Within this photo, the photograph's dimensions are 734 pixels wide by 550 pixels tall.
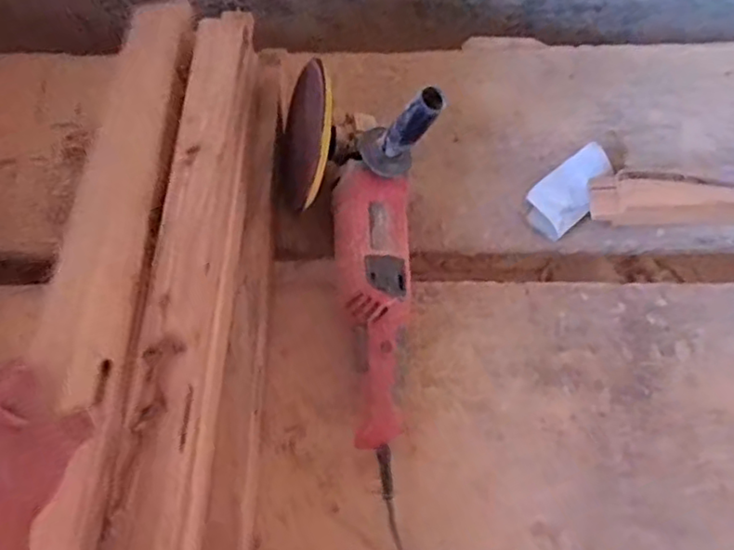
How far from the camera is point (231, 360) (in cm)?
67.9

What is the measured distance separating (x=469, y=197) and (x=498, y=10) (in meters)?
0.41

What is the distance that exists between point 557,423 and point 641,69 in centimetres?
52.0

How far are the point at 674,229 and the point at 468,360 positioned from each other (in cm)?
31.0

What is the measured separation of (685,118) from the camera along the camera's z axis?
873 mm

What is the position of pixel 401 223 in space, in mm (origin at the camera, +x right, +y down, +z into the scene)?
(40, -59, 733)

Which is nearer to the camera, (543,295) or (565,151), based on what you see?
(543,295)

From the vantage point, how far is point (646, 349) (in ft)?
2.41

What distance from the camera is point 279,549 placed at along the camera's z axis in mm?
675

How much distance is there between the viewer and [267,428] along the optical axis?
71.9 cm

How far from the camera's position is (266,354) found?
29.20 inches

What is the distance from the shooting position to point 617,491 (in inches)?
27.09

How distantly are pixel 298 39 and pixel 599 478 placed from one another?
0.80 metres

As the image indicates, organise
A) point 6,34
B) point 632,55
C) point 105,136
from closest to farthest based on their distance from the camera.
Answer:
point 105,136 < point 632,55 < point 6,34

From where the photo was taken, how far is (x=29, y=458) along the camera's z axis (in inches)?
17.09

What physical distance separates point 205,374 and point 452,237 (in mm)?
352

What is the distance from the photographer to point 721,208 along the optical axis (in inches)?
30.68

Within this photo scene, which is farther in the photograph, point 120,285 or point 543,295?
point 543,295

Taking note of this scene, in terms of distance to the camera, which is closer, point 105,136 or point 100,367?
point 100,367

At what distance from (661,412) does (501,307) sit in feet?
0.69

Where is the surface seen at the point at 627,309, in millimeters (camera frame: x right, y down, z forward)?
(306, 41, 750)

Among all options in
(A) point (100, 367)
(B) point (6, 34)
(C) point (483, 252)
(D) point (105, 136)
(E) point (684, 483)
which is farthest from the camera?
(B) point (6, 34)

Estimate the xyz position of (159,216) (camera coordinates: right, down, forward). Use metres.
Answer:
(-0.202, -0.057, 0.623)
